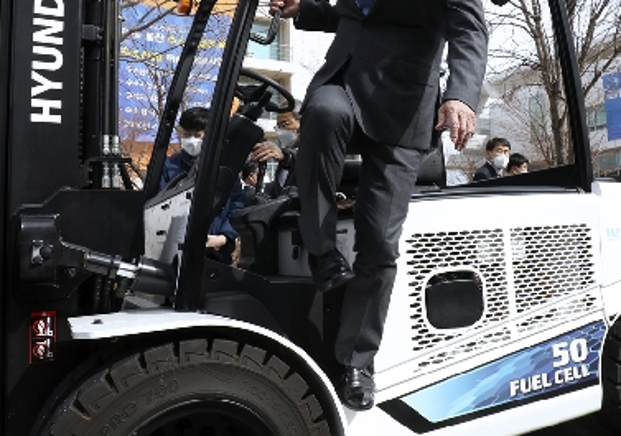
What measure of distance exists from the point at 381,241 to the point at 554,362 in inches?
48.2

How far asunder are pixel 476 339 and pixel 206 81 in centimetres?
559

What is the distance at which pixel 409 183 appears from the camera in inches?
107

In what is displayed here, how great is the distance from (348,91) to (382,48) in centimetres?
22

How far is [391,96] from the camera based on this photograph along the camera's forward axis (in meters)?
2.68

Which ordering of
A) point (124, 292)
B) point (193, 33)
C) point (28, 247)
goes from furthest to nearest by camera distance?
1. point (193, 33)
2. point (124, 292)
3. point (28, 247)

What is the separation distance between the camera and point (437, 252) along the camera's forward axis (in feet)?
9.76

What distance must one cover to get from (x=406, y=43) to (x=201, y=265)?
1.16 m

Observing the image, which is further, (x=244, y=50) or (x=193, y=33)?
(x=193, y=33)

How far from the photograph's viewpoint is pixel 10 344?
2457 millimetres

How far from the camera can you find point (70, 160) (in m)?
2.54

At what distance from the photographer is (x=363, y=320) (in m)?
2.66

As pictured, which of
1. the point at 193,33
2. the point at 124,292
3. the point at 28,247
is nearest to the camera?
the point at 28,247

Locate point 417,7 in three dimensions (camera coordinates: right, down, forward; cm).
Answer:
(42, -83, 268)

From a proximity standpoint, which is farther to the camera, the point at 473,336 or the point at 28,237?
the point at 473,336

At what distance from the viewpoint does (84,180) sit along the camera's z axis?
8.59ft

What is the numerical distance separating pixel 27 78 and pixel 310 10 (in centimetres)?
116

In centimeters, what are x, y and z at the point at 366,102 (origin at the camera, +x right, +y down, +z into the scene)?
(22, -45, 266)

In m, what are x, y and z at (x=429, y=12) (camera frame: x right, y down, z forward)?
(0.47, -0.82, 2.71)

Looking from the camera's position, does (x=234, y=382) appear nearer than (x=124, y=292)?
Yes

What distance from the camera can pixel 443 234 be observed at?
299 cm

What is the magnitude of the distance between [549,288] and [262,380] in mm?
1593

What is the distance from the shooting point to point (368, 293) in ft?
8.73
